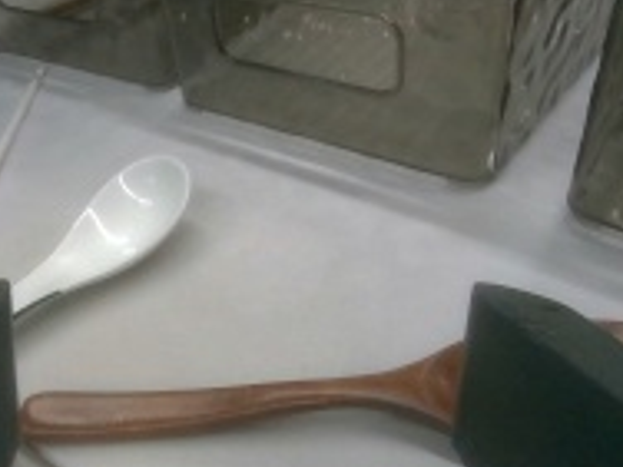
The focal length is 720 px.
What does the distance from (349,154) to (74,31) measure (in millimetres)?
165

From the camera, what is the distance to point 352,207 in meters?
0.279

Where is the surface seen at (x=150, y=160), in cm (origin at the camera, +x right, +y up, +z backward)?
(-6.2, 2.8, -27.2)

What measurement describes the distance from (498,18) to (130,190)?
137mm

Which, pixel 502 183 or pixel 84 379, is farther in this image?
pixel 502 183

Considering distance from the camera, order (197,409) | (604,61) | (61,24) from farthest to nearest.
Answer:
(61,24)
(604,61)
(197,409)

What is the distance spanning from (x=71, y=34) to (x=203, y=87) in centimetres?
9.4

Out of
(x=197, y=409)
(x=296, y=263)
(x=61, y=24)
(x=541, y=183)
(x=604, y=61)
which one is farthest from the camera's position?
(x=61, y=24)

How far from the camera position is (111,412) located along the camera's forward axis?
7.93 inches

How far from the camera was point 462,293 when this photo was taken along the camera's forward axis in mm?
243

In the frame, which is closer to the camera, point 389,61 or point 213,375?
point 213,375

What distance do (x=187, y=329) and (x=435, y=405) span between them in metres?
0.084

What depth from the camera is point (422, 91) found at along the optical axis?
0.874 ft

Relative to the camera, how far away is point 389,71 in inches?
10.63

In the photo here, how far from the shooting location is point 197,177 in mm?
301

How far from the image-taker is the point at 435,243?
26.1cm

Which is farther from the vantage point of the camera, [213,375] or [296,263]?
[296,263]

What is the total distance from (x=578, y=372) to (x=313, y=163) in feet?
0.737

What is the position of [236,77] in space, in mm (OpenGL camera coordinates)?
(-33, 66, -312)

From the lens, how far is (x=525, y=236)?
0.261 metres

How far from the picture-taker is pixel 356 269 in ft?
0.831

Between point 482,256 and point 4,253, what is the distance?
0.582 ft

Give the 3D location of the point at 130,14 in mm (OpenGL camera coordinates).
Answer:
(-85, 103, -336)
